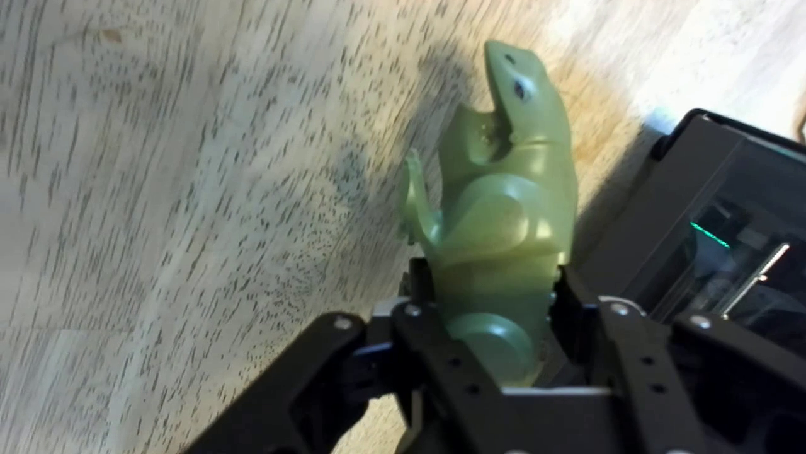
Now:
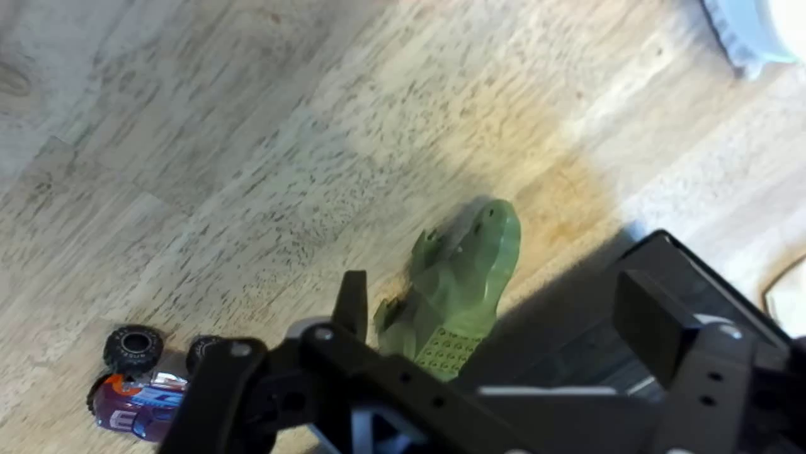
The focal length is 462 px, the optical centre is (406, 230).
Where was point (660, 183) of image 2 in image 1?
[673, 54]
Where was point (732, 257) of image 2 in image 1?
[762, 104]
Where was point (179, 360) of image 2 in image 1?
out of view
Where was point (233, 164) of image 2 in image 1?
[153, 250]
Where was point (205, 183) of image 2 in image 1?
[129, 287]
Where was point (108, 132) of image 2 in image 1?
out of view
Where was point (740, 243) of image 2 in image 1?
[770, 87]
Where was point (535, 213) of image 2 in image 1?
hidden
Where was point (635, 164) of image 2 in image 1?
[641, 44]
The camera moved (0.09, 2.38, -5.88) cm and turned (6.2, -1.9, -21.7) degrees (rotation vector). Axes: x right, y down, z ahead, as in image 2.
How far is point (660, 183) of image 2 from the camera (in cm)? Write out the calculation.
Same point in image 1: (673, 54)
Lens distortion: small
Without the rotation = (673, 54) rotated by (-6.2, 1.9, 21.7) degrees = (724, 217)
Disparity in x = 724 - 660 = 64 px
Pixels from centre = 724 - 406 = 318 px
Depth = (focal length * move right - pixels from centre * move ahead) / disparity = (462 * 0.09 - 318 * (-5.88)) / 64 = (41.58 - (-1869.84)) / 64 = 1911.42 / 64 = 29.9 cm
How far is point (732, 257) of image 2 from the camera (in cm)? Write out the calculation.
Same point in image 1: (762, 104)
Lens distortion: small
Without the rotation = (762, 104) rotated by (-6.2, 1.9, 21.7) degrees = (797, 297)
Disparity in x = 797 - 732 = 65 px
Pixels from centre = 797 - 406 = 391 px
Depth = (focal length * move right - pixels from centre * move ahead) / disparity = (462 * 0.09 - 391 * (-5.88)) / 65 = (41.58 - (-2299.08)) / 65 = 2340.66 / 65 = 36.0 cm
